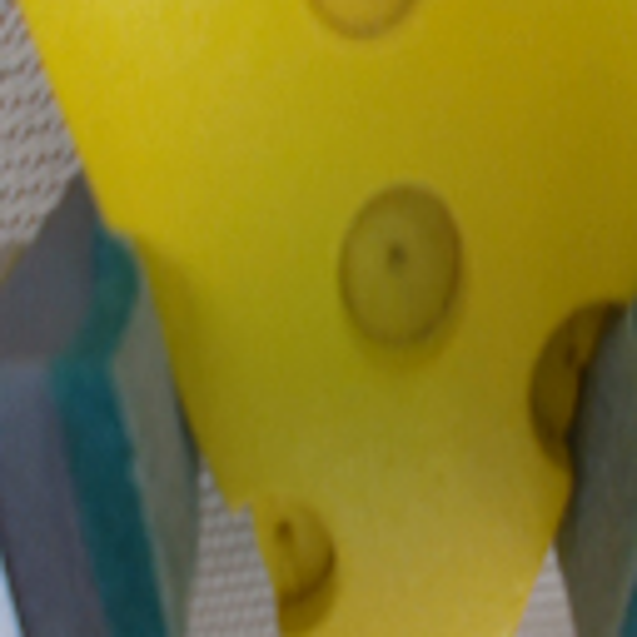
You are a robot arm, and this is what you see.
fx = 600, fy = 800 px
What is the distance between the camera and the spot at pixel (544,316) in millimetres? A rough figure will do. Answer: 67
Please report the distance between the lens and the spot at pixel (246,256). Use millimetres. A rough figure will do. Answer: 66
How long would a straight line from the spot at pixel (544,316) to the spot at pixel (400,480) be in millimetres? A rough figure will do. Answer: 24
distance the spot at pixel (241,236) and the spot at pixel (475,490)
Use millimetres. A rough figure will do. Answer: 40
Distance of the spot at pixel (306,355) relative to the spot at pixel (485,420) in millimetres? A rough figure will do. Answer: 23
